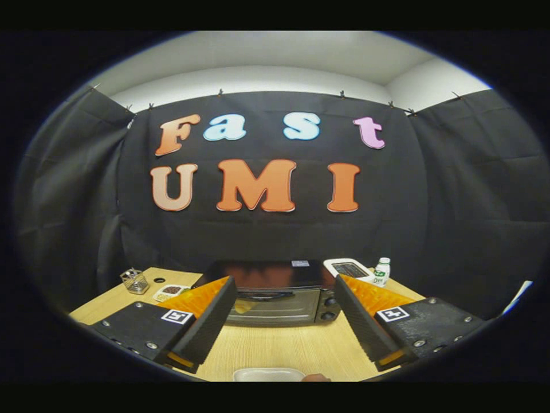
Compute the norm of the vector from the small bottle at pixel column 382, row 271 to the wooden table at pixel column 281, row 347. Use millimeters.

446 mm

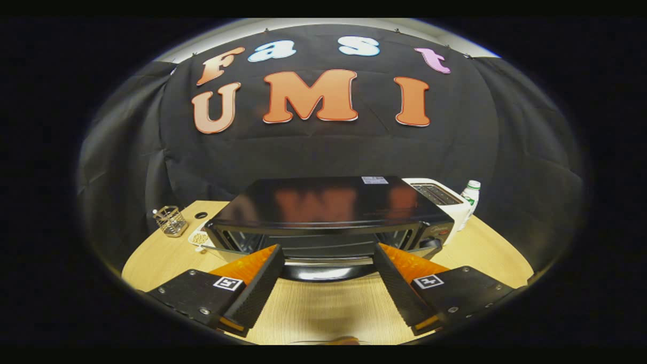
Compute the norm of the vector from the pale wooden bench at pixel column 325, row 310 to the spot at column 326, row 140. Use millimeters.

627 mm

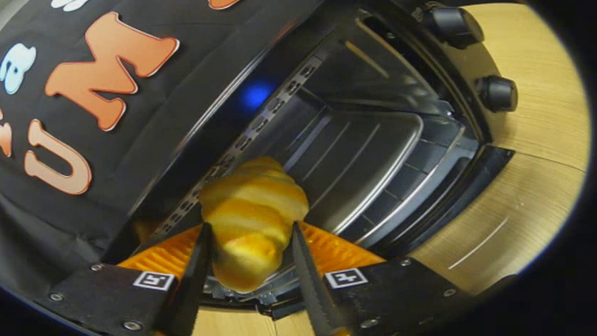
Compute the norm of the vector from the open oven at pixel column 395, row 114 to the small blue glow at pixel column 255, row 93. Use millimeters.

129 mm

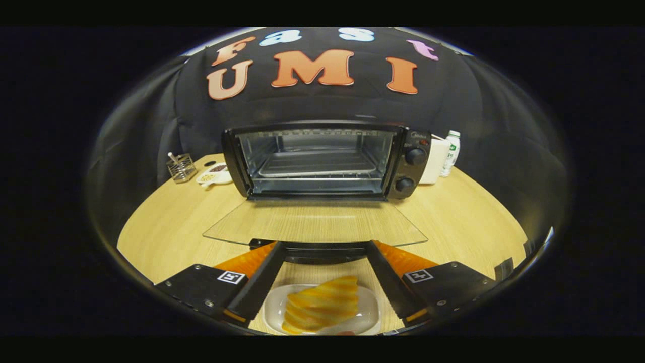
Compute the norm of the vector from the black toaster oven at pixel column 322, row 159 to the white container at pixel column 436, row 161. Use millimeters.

300 mm

